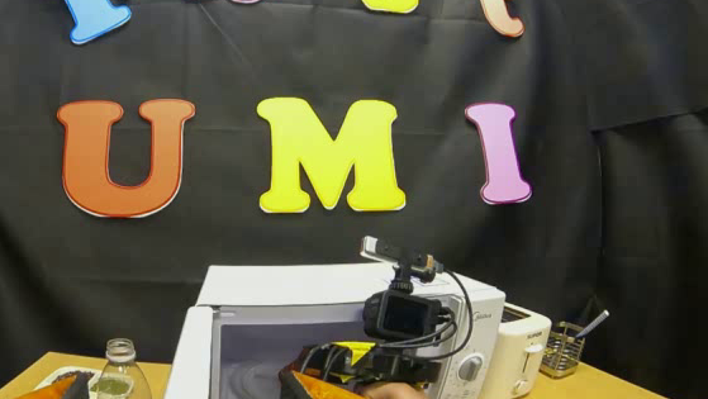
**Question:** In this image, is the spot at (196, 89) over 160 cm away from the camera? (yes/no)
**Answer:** No

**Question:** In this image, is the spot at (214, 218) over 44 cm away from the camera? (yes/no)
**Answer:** Yes

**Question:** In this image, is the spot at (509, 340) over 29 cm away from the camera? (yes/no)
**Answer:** Yes

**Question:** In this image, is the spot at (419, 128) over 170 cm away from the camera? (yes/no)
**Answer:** No

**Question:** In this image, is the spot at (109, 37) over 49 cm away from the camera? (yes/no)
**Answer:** Yes

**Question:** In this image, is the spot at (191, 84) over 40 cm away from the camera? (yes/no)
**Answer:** Yes

